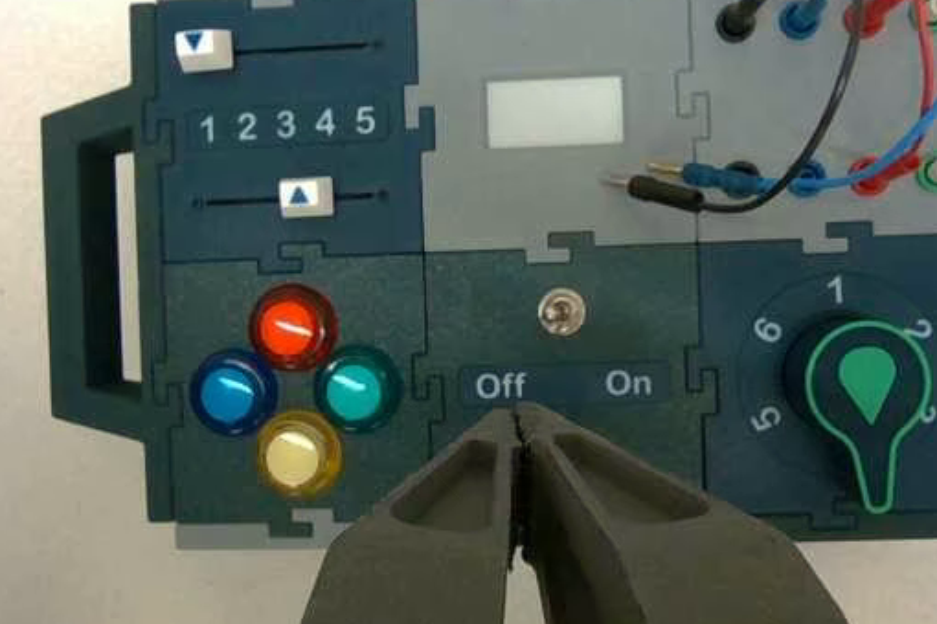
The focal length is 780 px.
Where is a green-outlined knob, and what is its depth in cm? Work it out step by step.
Pixel: (858, 367)
Edge pixels: (827, 434), (928, 364)
Size in the image = sqrt((928 - 827)^2 + (434 - 364)^2) = 123 px
Actual size ≈ 4.1 cm
Depth = focal length * actual size / size in the image = 780 * 4.1 / 123 = 26.0 cm
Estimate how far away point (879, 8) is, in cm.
26.4
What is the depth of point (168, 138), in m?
0.294
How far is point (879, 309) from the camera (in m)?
0.277
